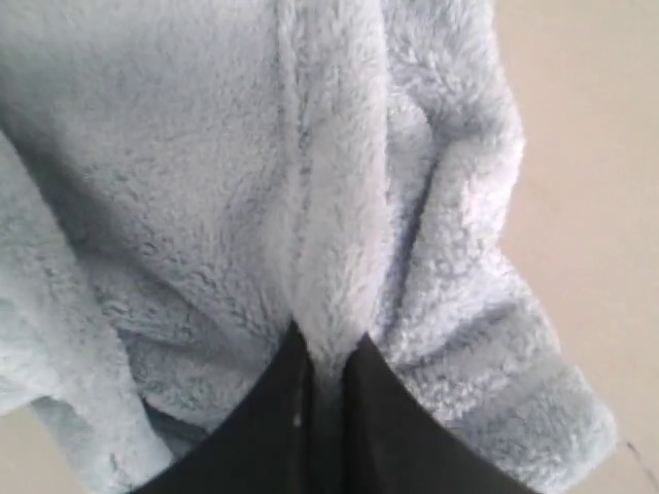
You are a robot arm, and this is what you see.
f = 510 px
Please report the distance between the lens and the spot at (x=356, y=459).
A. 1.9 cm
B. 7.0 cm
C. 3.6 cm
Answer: B. 7.0 cm
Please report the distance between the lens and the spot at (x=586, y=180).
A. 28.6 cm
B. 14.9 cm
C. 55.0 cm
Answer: B. 14.9 cm
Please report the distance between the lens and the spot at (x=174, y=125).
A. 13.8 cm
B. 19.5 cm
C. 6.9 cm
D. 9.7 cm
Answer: A. 13.8 cm
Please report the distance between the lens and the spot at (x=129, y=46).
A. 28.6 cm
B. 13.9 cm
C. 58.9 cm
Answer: B. 13.9 cm
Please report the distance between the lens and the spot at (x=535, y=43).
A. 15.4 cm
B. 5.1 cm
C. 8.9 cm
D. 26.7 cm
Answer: A. 15.4 cm
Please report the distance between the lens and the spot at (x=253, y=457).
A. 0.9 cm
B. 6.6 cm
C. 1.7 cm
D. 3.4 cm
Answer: B. 6.6 cm
